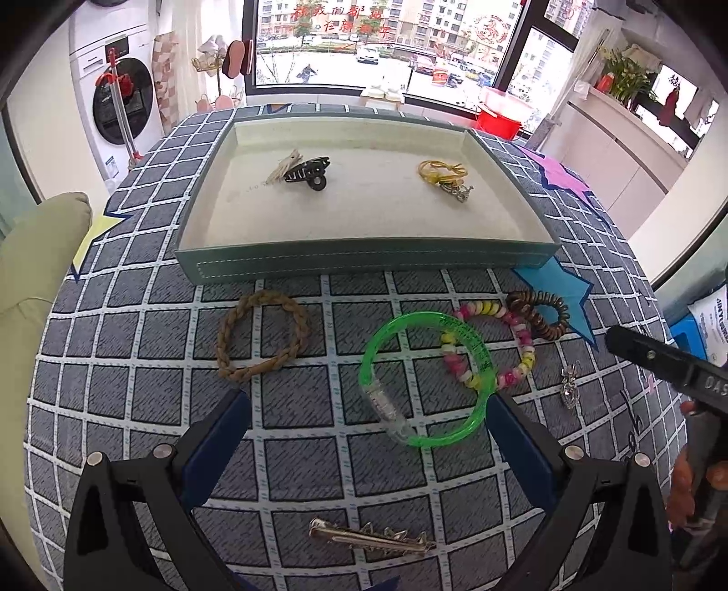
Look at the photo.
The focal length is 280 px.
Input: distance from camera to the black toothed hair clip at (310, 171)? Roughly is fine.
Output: approximately 21 centimeters
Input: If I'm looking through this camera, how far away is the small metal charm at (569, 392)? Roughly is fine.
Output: approximately 16 centimeters
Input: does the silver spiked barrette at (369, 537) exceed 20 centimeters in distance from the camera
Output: no
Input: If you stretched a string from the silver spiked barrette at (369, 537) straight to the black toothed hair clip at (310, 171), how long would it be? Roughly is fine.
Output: approximately 26 centimeters
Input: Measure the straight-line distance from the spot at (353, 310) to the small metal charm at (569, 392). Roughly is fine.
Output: approximately 17 centimeters
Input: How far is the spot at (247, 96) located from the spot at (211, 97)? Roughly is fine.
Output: approximately 36 centimeters
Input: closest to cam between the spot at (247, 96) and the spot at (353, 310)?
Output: the spot at (353, 310)
